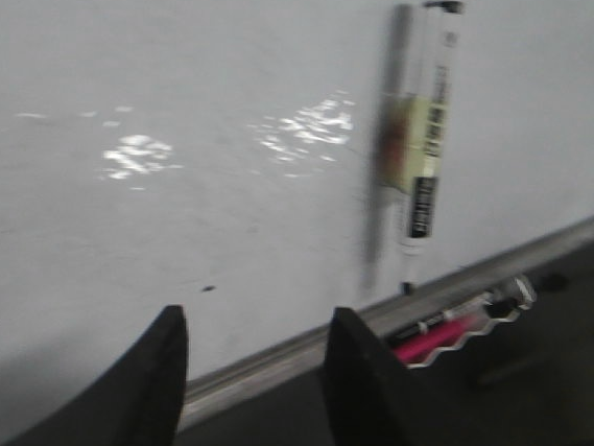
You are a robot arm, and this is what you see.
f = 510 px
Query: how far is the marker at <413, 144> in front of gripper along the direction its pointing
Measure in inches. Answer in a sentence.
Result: Projected onto the approach axis, the distance from the fingertips to the marker at <413, 144> comes to 5.1 in.
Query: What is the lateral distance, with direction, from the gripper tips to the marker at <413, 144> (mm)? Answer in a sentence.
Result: Lining my fingers up with the marker at <413, 144> takes a sideways move of 72 mm to the right.
